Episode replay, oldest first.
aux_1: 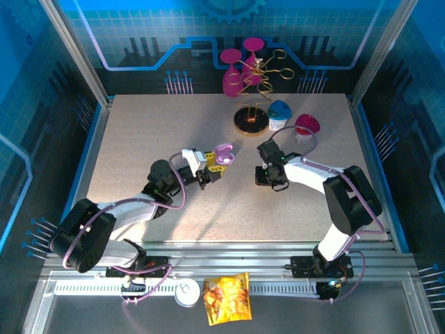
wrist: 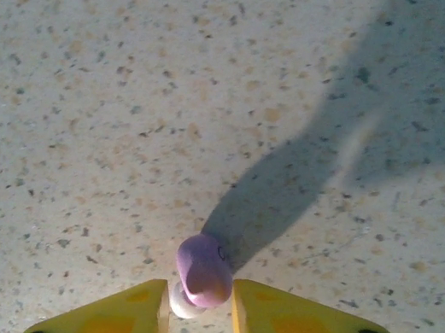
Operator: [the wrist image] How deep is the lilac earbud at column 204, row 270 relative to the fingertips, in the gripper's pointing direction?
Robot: ~0.007 m
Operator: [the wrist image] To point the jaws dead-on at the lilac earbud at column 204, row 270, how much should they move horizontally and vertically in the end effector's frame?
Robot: 0.001 m right, 0.003 m up
